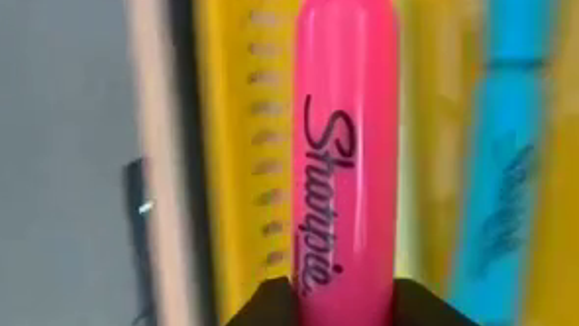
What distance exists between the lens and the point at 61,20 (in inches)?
54.66

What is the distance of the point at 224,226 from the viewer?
14.8 centimetres

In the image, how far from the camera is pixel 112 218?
1.32 metres

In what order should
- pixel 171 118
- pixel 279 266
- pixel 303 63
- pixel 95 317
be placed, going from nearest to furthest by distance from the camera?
pixel 303 63 → pixel 279 266 → pixel 171 118 → pixel 95 317

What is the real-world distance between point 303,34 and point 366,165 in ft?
0.07

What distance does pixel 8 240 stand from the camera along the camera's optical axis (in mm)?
1450

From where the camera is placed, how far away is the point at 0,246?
57.46 inches

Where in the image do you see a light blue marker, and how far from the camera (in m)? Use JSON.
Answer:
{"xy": [505, 158], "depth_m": 0.144}

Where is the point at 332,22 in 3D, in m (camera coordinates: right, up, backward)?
(0.006, 0.019, -0.090)

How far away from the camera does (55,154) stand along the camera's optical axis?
1390mm

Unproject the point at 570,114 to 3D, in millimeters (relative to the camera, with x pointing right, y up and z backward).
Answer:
(68, 12, -156)

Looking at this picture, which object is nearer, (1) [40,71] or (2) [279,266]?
(2) [279,266]

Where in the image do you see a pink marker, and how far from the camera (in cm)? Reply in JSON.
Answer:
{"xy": [338, 138], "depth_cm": 8.9}

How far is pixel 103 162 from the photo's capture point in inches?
52.41

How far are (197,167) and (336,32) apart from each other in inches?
4.47

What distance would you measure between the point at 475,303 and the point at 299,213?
7.2 centimetres

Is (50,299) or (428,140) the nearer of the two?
(428,140)

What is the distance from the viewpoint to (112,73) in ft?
4.35

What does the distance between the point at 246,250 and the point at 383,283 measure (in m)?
0.06
